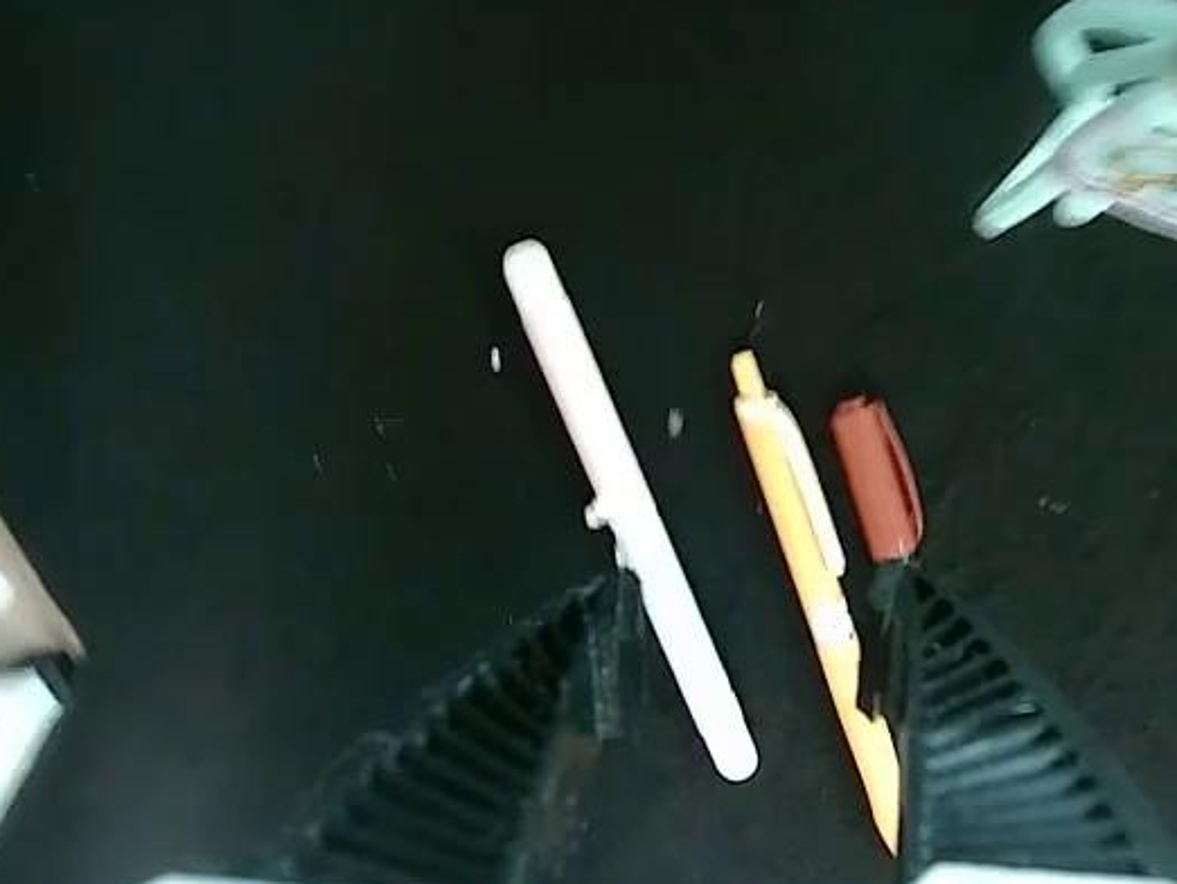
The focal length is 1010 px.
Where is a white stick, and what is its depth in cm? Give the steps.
Position in the image: (625, 506)
Endpoints: (511, 249), (734, 781)
Apparent span = √((734 − 511)² + (781 − 249)²) = 577 px
Physical span ≈ 15.0 cm
Distance from the camera = focal length × physical span ÷ apparent span = 1010 × 15.0 ÷ 577 = 26.3 cm
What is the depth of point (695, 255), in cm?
25.6
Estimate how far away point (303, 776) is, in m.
0.260
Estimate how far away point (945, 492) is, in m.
0.270
